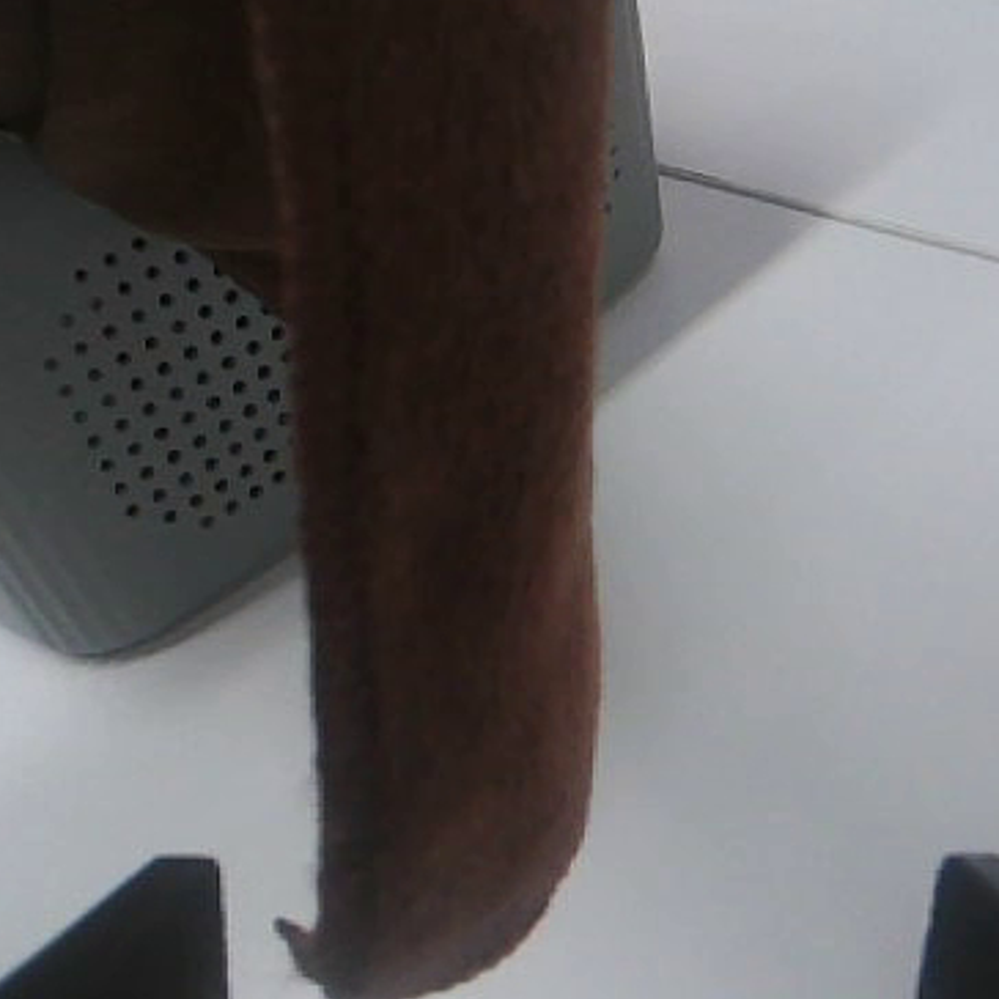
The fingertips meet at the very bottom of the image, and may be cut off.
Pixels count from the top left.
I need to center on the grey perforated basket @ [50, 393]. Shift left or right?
left
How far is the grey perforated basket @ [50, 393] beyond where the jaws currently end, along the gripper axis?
27.1 cm
